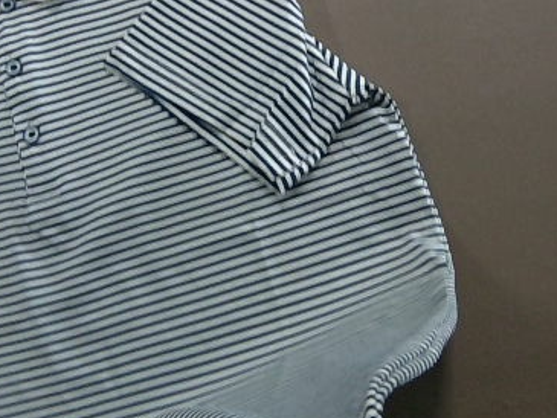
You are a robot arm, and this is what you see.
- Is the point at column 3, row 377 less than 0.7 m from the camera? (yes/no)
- Yes.
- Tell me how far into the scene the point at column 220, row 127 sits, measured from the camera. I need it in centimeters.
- The point at column 220, row 127 appears at a camera distance of 44.8 cm.
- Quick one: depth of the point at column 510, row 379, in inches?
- The depth of the point at column 510, row 379 is 16.1 in.
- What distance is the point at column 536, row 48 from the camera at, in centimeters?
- The range from the camera to the point at column 536, row 48 is 43.0 cm.
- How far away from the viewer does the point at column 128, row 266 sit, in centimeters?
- In camera coordinates, the point at column 128, row 266 has a depth of 45.4 cm.
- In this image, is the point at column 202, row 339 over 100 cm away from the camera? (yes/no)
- No.
